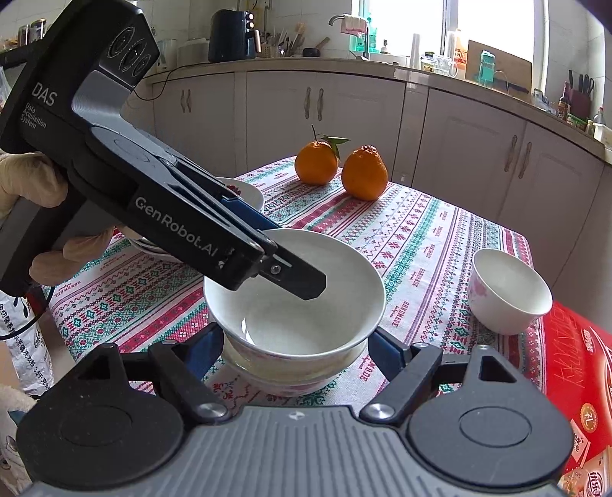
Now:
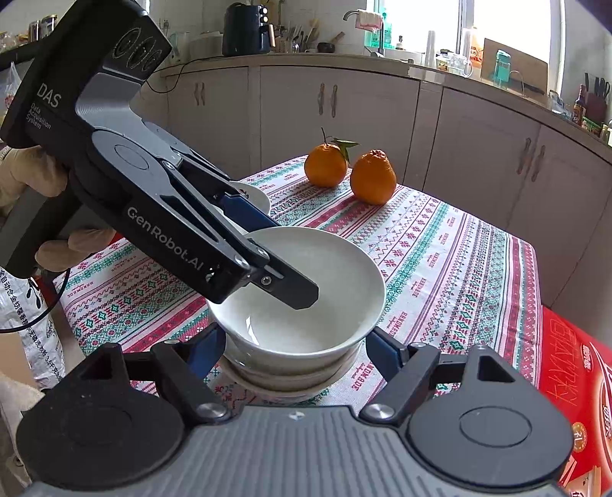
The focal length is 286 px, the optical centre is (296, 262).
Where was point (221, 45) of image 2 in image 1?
[207, 51]
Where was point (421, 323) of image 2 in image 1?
[424, 311]
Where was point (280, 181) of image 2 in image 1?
[270, 179]
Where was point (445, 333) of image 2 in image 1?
[449, 320]
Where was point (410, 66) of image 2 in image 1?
[396, 68]
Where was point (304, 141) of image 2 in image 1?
[290, 144]
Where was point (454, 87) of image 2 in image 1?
[439, 88]
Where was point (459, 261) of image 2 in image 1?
[456, 252]
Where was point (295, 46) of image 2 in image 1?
[281, 52]
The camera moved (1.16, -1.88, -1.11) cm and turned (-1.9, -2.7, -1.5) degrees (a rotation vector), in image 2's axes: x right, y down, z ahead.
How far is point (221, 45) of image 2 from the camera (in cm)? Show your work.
In image 1: (207, 51)
Lens distortion: too large to triangulate
Depth by eye ≈ 121.5 cm
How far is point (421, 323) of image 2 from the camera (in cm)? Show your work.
In image 1: (424, 311)
Lens distortion: too large to triangulate
Depth by eye ≈ 28.0 cm
